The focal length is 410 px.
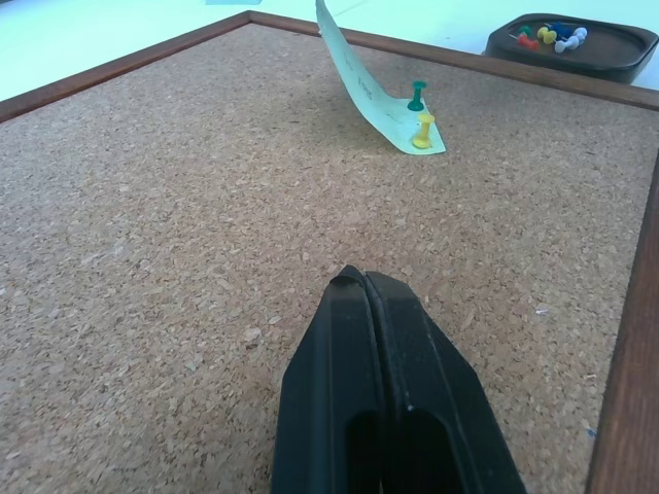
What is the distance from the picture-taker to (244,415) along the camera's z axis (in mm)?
90

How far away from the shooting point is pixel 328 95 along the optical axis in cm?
20.2

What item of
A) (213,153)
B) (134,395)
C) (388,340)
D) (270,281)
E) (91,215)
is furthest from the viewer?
(213,153)

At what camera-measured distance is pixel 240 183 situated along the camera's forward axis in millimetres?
151

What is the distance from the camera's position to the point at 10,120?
0.189m

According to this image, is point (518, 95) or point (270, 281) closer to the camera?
point (270, 281)

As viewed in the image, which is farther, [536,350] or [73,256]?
[73,256]

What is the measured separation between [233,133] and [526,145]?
0.124 m

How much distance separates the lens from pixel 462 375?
0.068m

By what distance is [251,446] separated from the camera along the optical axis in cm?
8.6

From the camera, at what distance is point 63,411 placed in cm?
9.1

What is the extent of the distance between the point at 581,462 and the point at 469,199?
0.086 m

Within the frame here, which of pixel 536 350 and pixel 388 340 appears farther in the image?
pixel 536 350

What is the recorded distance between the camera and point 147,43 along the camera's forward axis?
0.965 feet

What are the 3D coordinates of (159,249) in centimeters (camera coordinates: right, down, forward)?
(-5.5, -0.1, 12.7)

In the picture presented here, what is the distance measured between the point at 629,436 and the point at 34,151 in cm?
22.4

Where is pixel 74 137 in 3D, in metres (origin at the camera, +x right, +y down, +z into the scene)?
(-0.115, -0.052, 0.177)

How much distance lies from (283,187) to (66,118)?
12.4 cm

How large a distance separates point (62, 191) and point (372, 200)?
0.378ft

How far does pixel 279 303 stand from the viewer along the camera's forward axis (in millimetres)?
112

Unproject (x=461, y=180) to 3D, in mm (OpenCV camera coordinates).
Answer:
(47, -27, 150)

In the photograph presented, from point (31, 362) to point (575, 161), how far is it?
19.2cm

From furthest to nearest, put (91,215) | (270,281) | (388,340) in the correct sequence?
1. (91,215)
2. (270,281)
3. (388,340)
